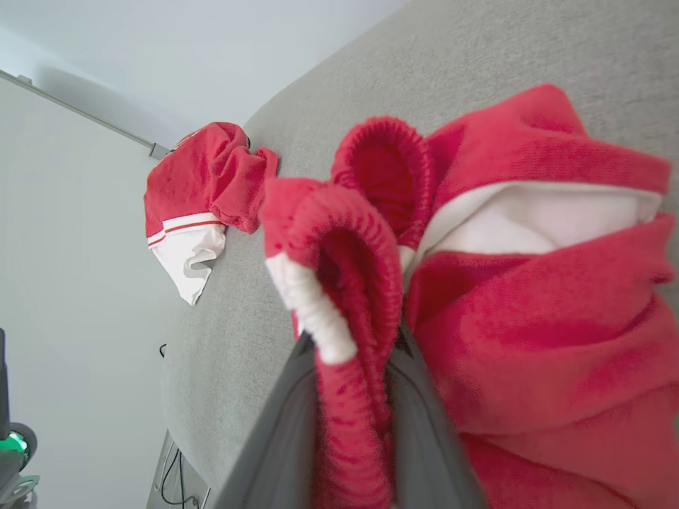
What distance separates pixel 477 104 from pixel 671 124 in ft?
0.277

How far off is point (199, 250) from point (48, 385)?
24.49 inches

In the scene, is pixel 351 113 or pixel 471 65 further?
pixel 351 113

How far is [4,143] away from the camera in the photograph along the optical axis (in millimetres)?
722

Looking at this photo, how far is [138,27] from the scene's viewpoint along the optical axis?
0.726 meters

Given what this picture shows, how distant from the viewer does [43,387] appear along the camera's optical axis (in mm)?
704

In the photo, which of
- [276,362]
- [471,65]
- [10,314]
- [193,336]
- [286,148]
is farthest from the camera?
[10,314]

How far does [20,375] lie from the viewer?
2.296 feet

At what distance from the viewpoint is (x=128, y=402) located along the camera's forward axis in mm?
837

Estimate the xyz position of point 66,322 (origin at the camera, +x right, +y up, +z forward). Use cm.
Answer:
(-57.4, -14.4, 74.7)

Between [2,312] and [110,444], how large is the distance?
1.242 feet

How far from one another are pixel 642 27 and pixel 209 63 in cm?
84.5

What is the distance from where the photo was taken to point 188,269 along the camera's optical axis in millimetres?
375

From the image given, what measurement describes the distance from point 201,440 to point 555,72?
0.350 m

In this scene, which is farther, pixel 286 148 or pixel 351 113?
pixel 286 148

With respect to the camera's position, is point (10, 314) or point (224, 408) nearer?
point (224, 408)

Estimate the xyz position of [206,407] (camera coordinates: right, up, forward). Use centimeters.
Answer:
(-11.4, -13.2, 30.5)

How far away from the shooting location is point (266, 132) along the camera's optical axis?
414 millimetres

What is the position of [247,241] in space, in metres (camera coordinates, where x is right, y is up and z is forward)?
(-0.086, 0.012, 0.330)

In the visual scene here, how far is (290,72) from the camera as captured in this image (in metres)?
0.748

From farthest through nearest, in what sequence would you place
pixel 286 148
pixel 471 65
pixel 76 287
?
pixel 76 287 → pixel 286 148 → pixel 471 65

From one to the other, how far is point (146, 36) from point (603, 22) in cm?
87.7

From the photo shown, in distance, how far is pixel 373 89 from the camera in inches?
10.15
